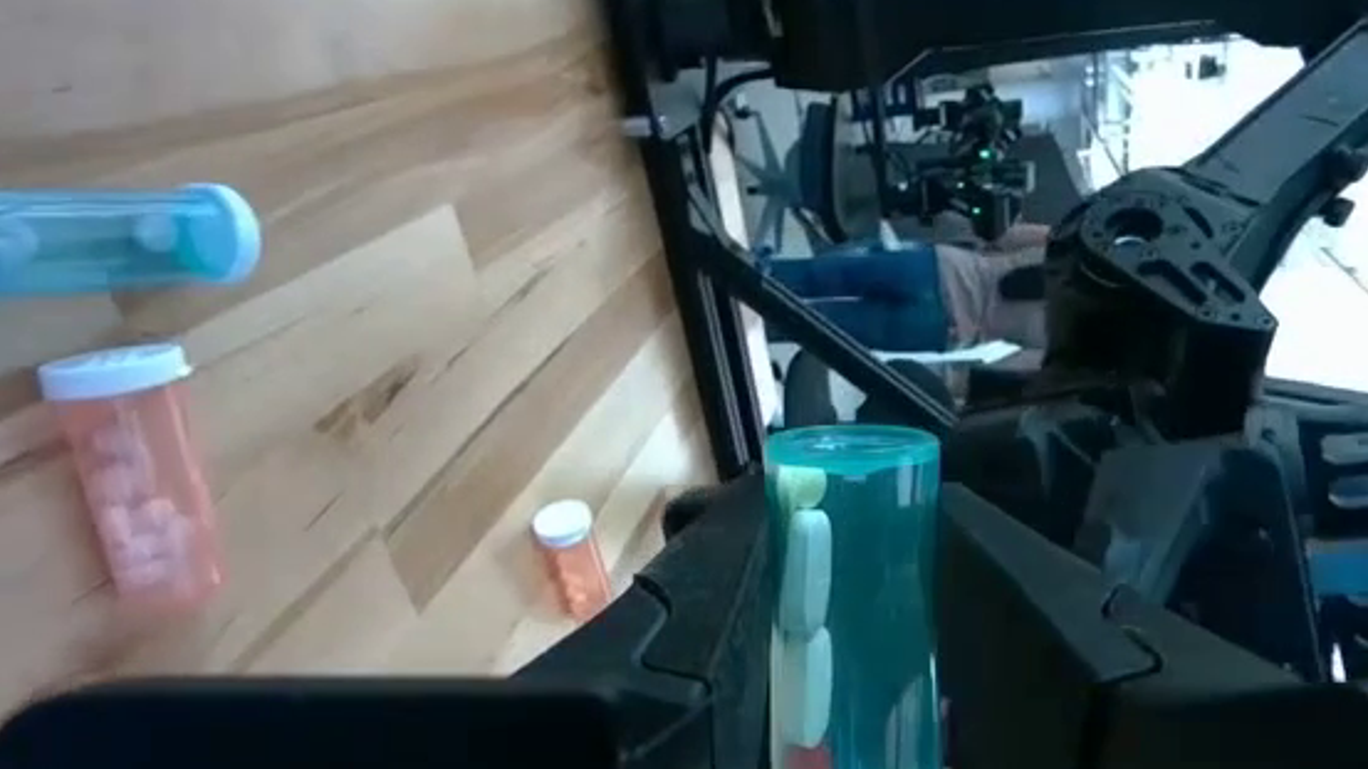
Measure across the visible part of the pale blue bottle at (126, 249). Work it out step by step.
True size ≈ 2.4 cm
Endpoints: (123, 190), (128, 289)
Size in pixels = √((128 − 123)² + (289 − 190)²) = 99 px
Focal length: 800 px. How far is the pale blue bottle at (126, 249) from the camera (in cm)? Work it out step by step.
Distance = focal length × true size / size in pixels = 800 × 2.4 / 99 = 19.4 cm
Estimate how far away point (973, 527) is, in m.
0.089
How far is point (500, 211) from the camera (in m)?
0.367
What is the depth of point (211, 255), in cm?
20.8
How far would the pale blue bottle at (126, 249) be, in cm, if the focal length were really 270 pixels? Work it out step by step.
Distance = focal length × true size / size in pixels = 270 × 2.4 / 99 = 6.5 cm
